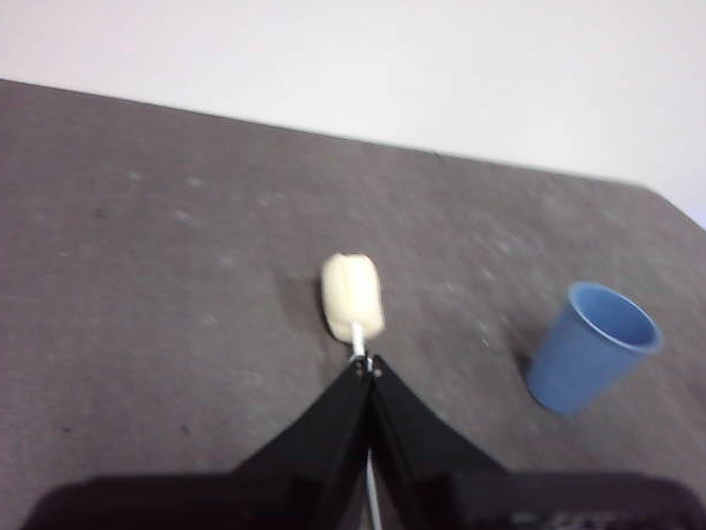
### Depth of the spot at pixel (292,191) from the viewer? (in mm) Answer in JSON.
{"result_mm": 665}

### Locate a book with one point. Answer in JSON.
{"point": null}

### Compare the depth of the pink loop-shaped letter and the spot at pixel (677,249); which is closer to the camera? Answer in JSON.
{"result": null}

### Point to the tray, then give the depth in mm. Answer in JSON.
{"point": null, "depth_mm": null}

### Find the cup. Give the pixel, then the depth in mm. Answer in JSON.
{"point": [594, 348], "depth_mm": 415}

